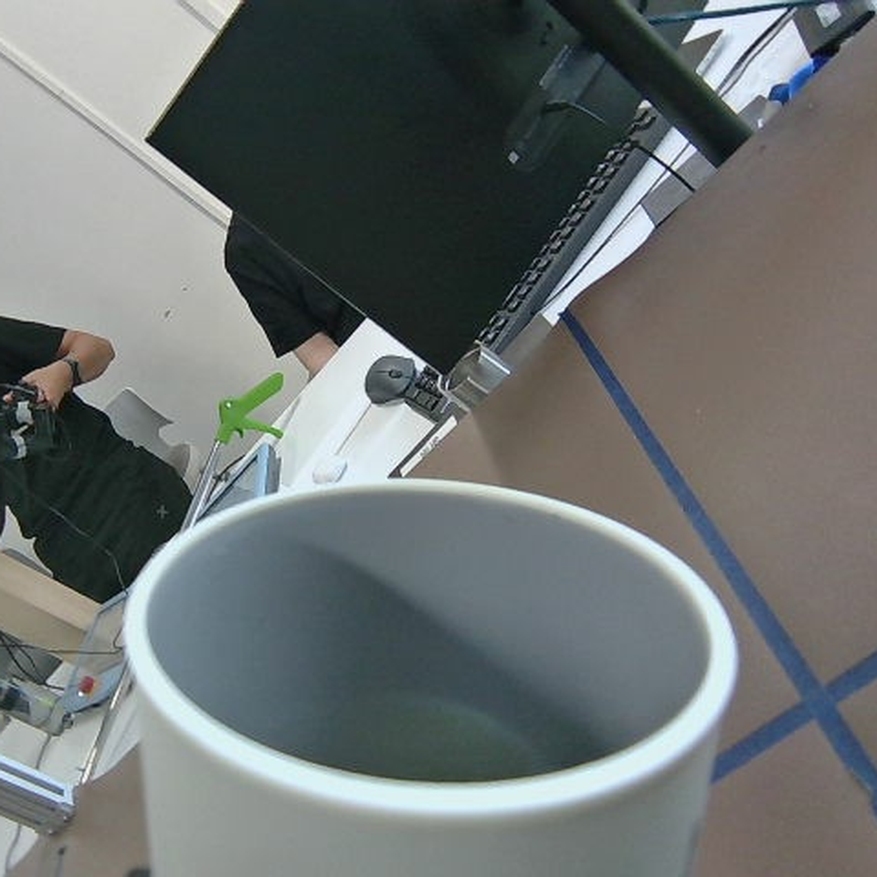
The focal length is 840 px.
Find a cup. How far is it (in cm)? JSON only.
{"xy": [402, 676], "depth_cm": 15.6}
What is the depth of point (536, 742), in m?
0.15
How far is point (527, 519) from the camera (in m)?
0.14
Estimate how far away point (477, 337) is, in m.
0.74
